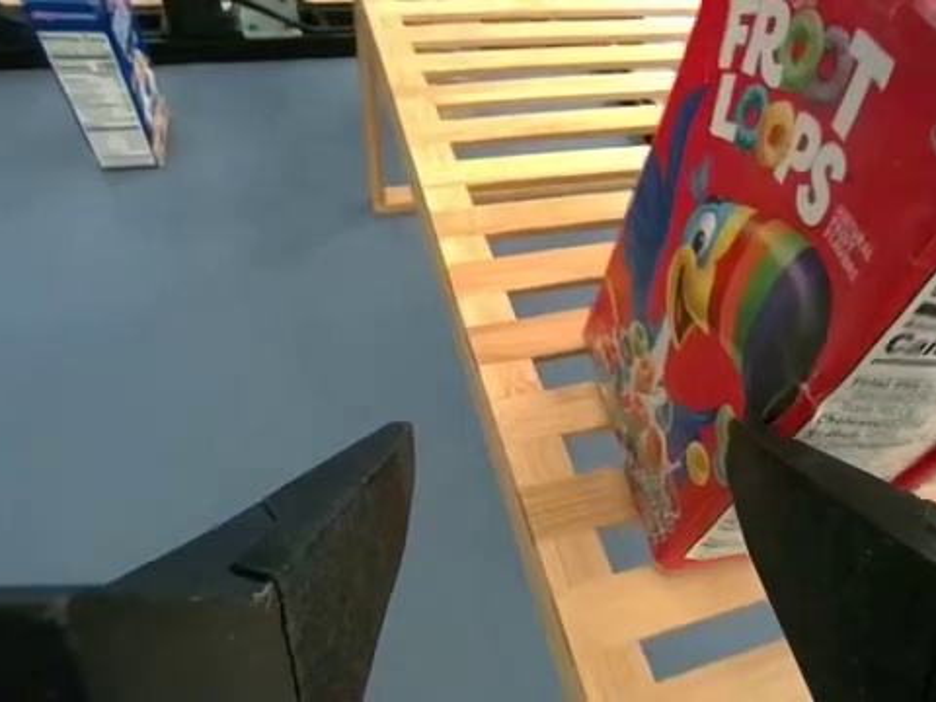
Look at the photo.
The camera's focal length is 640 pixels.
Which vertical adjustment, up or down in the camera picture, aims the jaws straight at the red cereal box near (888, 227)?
Up
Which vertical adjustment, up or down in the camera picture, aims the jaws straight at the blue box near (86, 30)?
Up
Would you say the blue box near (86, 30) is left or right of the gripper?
Left
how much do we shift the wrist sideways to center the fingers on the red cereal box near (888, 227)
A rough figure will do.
Right: 3cm
